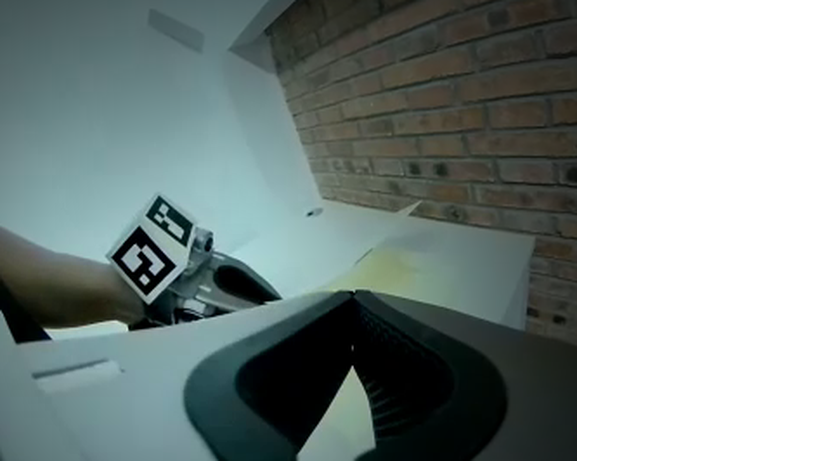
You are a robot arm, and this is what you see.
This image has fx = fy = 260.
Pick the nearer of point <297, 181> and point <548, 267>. point <548, 267>
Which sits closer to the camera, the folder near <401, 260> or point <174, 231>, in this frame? point <174, 231>
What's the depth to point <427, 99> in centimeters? ~45.2 cm
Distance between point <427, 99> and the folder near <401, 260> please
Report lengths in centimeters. ~37.3 cm
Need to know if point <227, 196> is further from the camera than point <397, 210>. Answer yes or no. yes
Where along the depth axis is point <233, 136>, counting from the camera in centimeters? ~95.1 cm
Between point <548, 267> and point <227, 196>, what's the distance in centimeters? ~101.3 cm
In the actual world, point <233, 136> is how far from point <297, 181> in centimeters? ~30.4 cm
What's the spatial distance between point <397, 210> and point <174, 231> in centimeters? ~63.9 cm
